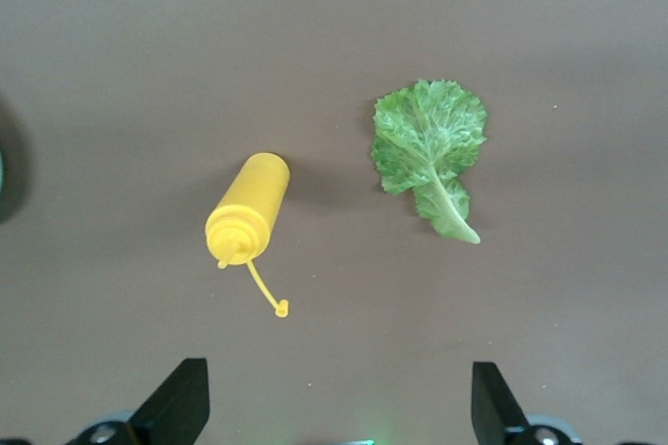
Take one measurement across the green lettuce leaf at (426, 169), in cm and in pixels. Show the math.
Physical size ~ 14.0 cm
Opposite edges: (424, 220), (432, 81)
Apparent size = sqrt((432 - 424)**2 + (220 - 81)**2) = 139 px
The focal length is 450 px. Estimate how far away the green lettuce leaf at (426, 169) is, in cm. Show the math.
Distance from the camera = focal length * physical size / apparent size = 450 * 14.0 / 139 = 45.3 cm
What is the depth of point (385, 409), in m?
0.618
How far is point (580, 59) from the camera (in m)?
0.424
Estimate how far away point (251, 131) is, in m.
0.439
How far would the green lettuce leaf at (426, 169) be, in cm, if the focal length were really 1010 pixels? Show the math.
Distance from the camera = focal length * physical size / apparent size = 1010 * 14.0 / 139 = 101.7 cm
